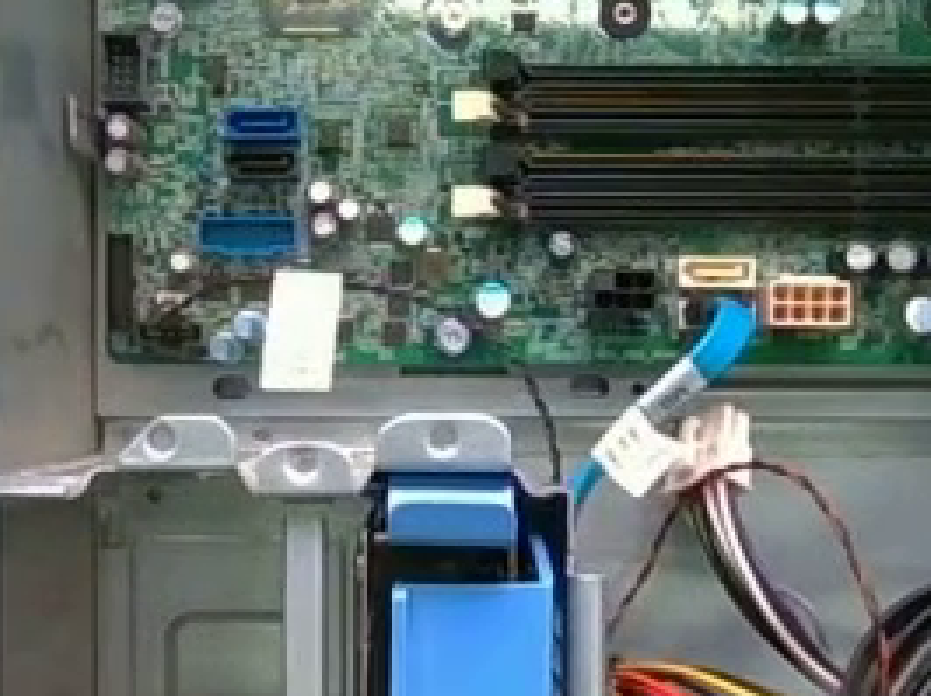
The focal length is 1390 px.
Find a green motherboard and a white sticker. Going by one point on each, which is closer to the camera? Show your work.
Green motherboard: pixel (526, 15), depth ≈ 31.2 cm
White sticker: pixel (309, 299), depth ≈ 26.0 cm
Depths: 26.0 < 31.2
Answer: white sticker
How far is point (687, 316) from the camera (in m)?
0.31
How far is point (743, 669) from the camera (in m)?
0.32
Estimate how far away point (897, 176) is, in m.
0.31
